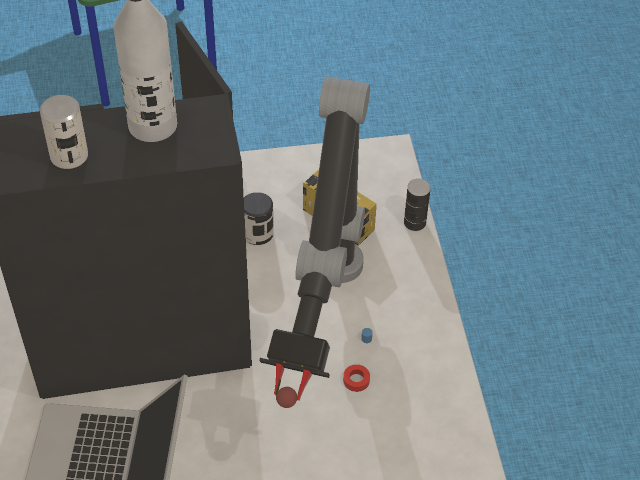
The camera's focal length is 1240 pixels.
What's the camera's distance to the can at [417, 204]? Depth: 2.84 meters.
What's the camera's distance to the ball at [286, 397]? Depth: 2.29 meters.
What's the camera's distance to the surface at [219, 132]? Depth: 2.22 meters.
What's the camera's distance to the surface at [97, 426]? Depth: 2.56 meters.
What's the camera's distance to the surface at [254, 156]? Depth: 3.07 meters.
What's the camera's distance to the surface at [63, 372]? Depth: 2.56 meters.
